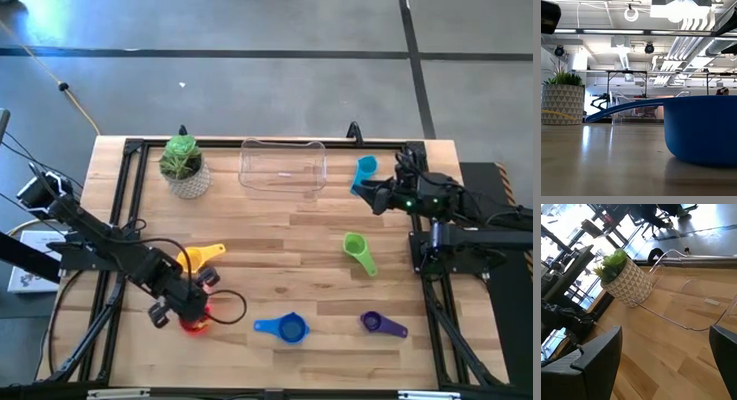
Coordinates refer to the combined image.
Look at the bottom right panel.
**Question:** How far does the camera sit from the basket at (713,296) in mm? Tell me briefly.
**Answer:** The depth is 414 millimetres.

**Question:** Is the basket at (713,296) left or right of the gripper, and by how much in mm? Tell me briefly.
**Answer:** Around 135 millimetres right.

